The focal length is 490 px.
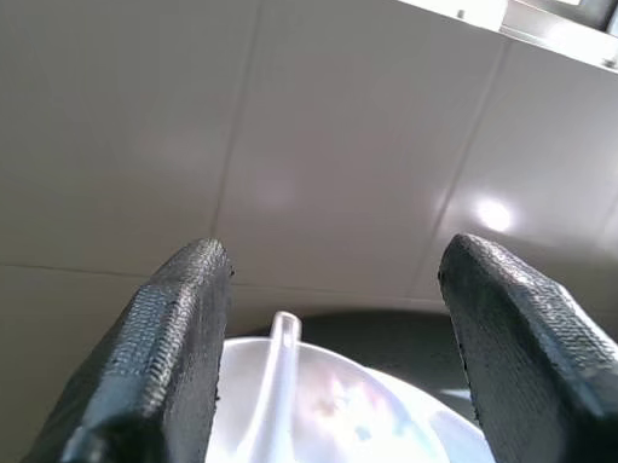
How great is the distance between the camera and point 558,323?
67mm

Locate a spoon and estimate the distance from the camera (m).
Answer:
(271, 407), 0.249 m

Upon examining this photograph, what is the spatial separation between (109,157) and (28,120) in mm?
51

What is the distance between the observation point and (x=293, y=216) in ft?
1.22

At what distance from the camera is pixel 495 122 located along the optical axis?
388mm

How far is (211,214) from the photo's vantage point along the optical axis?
353 millimetres

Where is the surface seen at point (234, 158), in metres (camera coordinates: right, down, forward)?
(-0.052, -0.050, 0.337)

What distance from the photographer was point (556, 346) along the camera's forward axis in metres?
0.06

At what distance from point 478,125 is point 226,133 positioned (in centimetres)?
19.7

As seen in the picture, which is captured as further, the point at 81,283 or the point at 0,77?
the point at 81,283

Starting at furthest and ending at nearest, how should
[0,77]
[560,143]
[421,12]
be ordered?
[560,143] → [421,12] → [0,77]

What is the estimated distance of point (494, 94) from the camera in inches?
14.79

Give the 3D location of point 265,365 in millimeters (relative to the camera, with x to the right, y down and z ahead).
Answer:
(-24, 73, 266)

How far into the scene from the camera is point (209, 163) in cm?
33.5

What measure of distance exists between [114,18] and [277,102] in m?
0.11

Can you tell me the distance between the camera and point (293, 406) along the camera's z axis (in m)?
0.27

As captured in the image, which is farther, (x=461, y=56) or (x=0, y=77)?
(x=461, y=56)

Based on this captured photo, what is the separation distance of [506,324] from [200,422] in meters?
0.05
